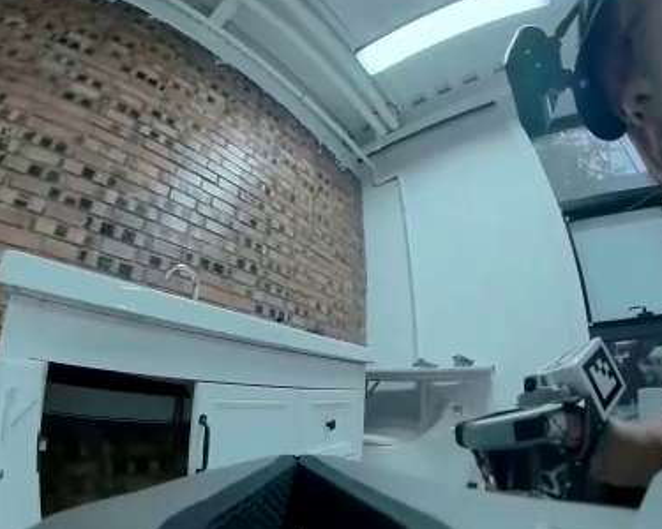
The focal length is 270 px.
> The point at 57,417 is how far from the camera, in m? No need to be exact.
around 0.4 meters
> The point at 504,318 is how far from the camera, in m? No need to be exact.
around 1.5 meters
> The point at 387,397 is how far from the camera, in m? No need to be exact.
around 1.6 meters
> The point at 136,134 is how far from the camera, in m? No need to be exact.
around 0.9 meters
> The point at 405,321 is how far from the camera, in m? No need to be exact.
around 1.8 meters
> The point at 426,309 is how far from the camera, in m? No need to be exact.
around 1.8 meters
